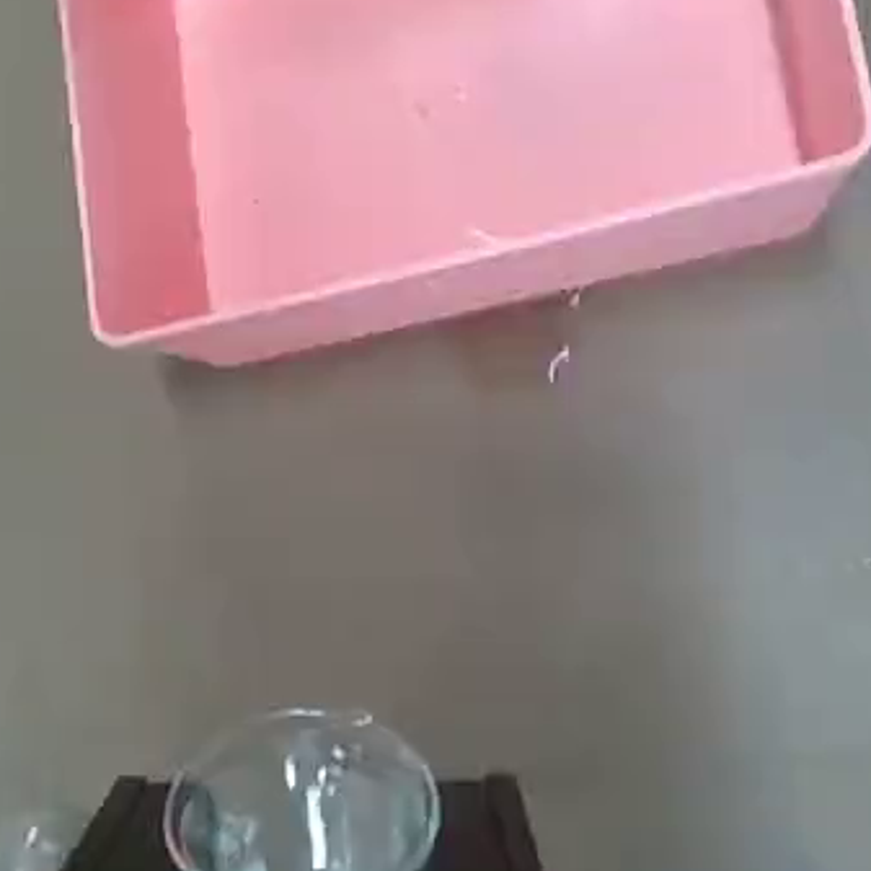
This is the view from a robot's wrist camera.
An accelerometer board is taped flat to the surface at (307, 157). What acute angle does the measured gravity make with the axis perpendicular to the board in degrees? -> 1°.
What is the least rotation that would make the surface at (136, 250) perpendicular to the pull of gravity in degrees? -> 87°.
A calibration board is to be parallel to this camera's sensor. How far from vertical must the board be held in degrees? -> 73°.
